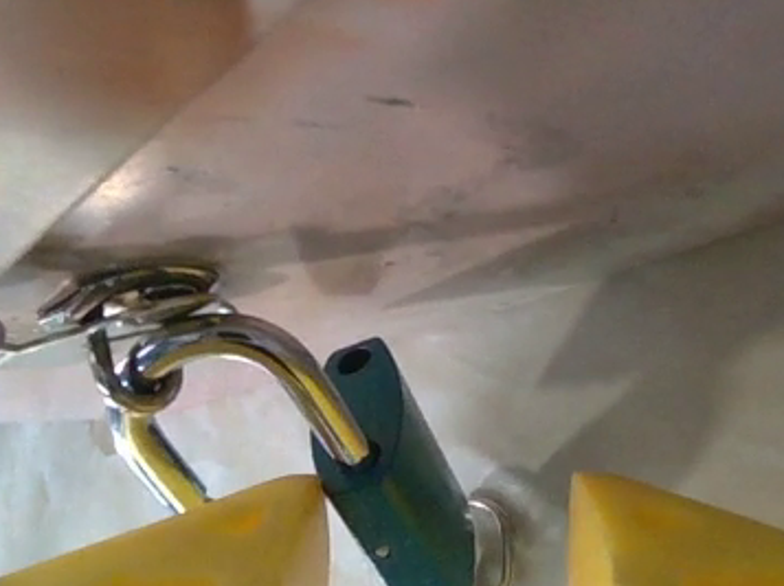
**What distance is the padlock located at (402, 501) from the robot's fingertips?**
Distance is 0.6cm.

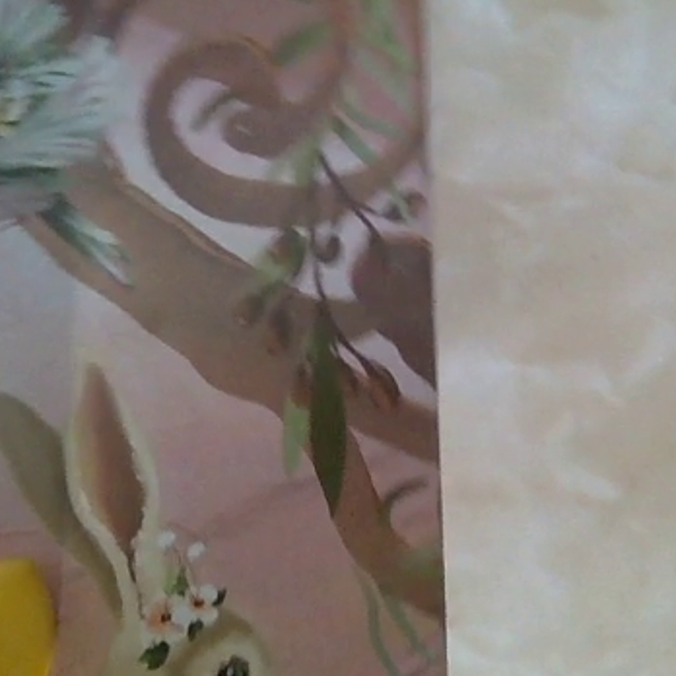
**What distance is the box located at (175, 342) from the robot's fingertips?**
Distance is 4.6cm.

